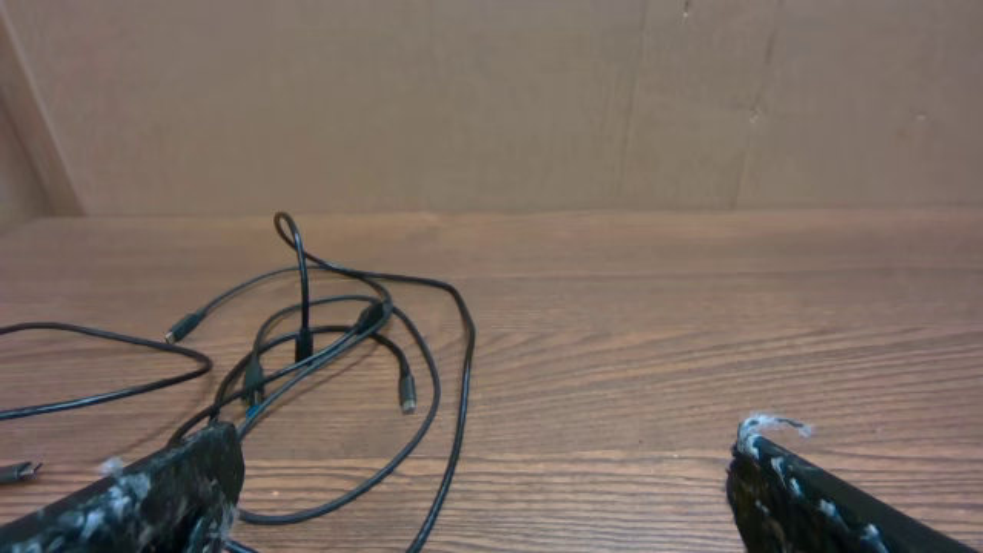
The side offset from the fingertips to the plug seen at column 186, row 324 works out to 9.9 inches to the left.
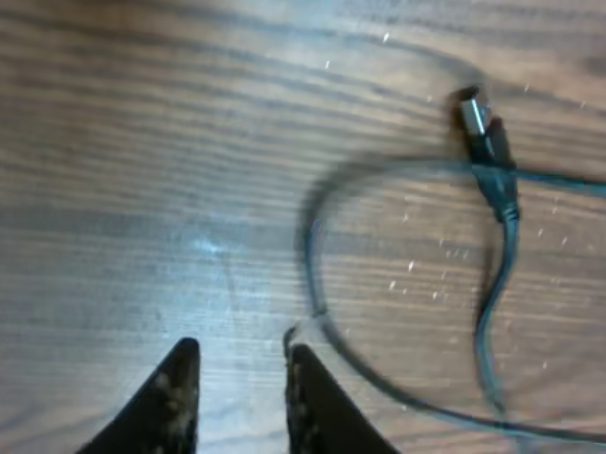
The side offset from the fingertips to the plug seen at column 486, row 132 works out to 3.2 inches to the right.
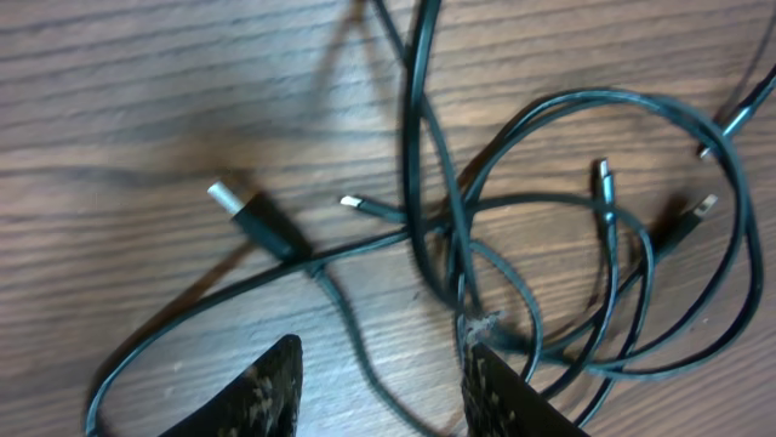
The side offset from the fingertips to the plug seen at column 270, row 230 works out to 1.7 inches to the left.
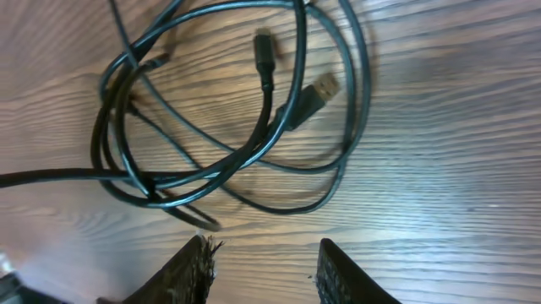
The side offset from the fingertips to the plug seen at column 318, row 93 works out to 1.1 inches to the right.
